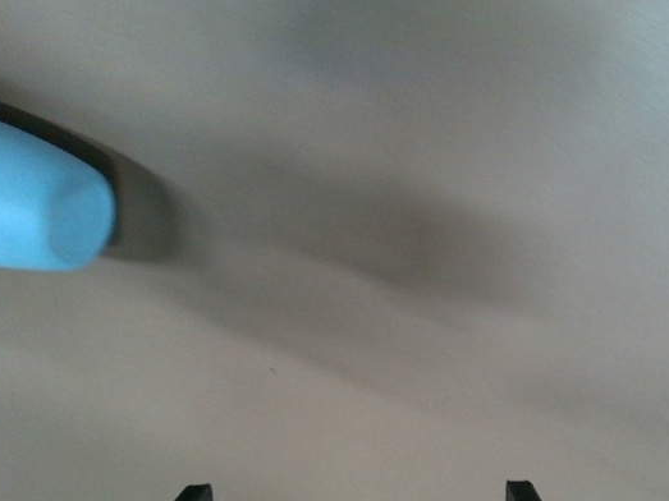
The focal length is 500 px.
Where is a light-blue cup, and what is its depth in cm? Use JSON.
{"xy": [47, 205], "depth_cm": 22.5}
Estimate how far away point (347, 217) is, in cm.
23.6
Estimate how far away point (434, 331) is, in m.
0.256
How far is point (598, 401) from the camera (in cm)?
25.2
